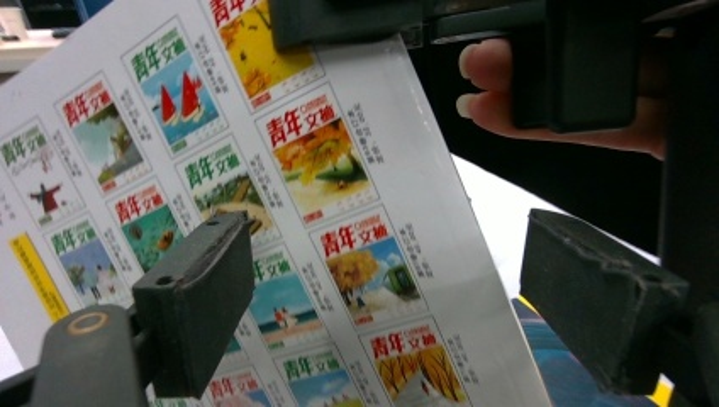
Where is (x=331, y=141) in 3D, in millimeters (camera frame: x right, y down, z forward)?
(-9, -20, 120)

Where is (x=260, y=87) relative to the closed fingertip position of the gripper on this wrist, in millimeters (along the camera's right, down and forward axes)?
(-42, -46, 8)

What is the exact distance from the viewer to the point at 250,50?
119 millimetres

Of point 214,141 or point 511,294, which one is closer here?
point 214,141

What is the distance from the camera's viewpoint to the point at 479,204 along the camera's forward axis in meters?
0.507

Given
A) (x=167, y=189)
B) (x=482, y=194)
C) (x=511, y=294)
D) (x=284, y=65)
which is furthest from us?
(x=482, y=194)

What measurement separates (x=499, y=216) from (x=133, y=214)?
1.420 ft

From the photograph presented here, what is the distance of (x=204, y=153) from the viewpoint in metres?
0.133

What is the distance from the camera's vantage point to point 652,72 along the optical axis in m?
0.132

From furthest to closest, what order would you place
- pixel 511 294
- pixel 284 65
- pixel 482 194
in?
pixel 482 194
pixel 511 294
pixel 284 65

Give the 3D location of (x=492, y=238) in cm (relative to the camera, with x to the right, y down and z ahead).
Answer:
(16.1, 4.1, 44.1)

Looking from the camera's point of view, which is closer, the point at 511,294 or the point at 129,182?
the point at 129,182

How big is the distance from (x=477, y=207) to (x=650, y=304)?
1.487ft

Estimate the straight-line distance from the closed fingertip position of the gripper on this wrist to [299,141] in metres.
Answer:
0.042

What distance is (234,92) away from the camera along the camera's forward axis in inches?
4.88

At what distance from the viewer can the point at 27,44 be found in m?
1.171

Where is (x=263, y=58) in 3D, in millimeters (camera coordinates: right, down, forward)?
(-31, -47, 118)

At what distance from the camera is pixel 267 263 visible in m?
0.136

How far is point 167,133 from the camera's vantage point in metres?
0.135

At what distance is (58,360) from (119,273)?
0.120 m

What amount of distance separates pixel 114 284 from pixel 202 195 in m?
0.064

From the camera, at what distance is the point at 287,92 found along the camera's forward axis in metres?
0.119

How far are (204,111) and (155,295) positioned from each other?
0.274 ft

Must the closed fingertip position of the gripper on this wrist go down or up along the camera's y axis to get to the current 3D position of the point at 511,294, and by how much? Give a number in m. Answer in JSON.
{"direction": "down", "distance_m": 0.081}

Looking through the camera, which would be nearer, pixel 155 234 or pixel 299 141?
pixel 299 141

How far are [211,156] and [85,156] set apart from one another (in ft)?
0.194

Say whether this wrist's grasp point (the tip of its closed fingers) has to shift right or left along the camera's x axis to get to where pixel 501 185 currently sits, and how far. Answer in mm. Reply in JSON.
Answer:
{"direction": "right", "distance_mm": 205}
